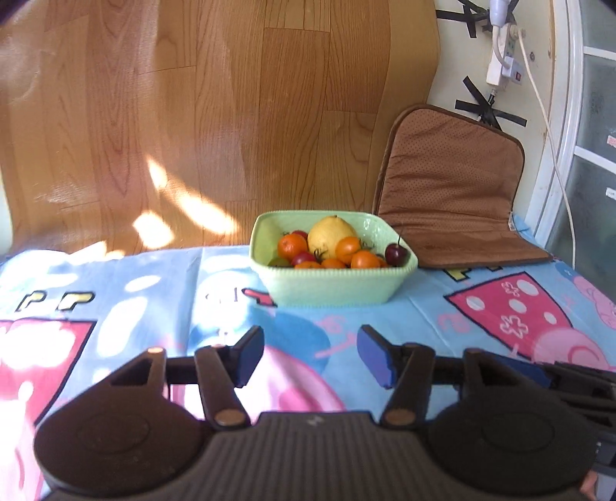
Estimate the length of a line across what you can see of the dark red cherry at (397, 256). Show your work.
Actual span ≈ 2.6 cm
Edge pixels: (385, 249), (406, 261)
Apparent span = √((406 − 385)² + (261 − 249)²) = 24 px
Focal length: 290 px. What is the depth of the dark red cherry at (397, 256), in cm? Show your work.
Distance from the camera = focal length × actual span / apparent span = 290 × 2.6 / 24 = 31.4 cm
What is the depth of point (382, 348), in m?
0.11
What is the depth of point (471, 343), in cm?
25.1
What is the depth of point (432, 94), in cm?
39.0
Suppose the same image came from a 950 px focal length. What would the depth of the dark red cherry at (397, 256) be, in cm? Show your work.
Distance from the camera = focal length × actual span / apparent span = 950 × 2.6 / 24 = 102.9 cm
